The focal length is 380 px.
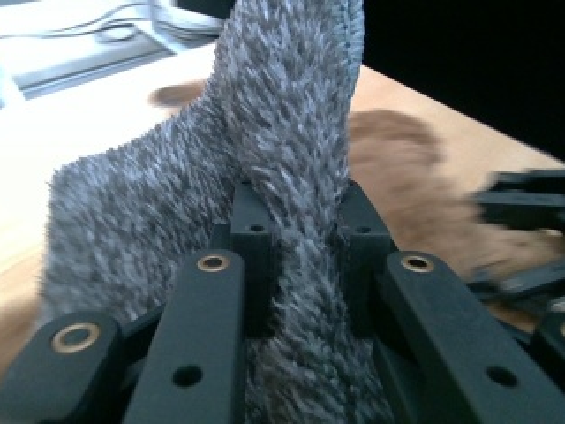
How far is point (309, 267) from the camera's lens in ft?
0.289

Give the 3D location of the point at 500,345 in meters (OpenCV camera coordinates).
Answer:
(0.032, 0.020, 0.057)

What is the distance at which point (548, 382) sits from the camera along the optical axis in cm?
5.1

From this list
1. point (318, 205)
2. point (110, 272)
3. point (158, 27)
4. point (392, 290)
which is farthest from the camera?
point (158, 27)

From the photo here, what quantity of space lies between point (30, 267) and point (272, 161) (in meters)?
0.251

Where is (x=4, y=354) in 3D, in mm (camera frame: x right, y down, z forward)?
(-169, 86, 225)

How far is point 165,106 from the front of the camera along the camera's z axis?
16.54 inches

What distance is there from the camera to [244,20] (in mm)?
105

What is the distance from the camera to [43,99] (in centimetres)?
41.0

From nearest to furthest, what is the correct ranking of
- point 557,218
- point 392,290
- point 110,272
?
point 392,290 → point 110,272 → point 557,218

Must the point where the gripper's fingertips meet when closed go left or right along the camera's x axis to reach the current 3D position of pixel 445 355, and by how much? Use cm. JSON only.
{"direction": "right", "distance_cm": 2.2}

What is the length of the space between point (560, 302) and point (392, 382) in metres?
0.173

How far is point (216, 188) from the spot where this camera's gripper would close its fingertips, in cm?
3.8

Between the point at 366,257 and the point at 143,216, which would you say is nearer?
the point at 366,257

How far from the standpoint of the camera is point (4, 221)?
292 mm

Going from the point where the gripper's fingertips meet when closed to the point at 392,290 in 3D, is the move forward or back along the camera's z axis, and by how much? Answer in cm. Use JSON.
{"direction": "back", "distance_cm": 3.4}

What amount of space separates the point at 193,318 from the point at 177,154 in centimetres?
9.6

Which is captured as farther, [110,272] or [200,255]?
[110,272]

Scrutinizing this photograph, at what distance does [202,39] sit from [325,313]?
2060 mm

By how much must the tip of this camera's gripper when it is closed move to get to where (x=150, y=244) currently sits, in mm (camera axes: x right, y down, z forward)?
(-47, 16, 23)

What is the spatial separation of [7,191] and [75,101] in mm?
143

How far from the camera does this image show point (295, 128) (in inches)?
3.90

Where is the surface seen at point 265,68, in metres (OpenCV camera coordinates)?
(-0.005, -0.038, 0.102)

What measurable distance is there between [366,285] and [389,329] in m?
0.011

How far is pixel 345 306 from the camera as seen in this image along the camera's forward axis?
0.286ft

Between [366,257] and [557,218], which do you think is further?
[557,218]

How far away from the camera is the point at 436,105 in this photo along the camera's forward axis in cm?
47.0
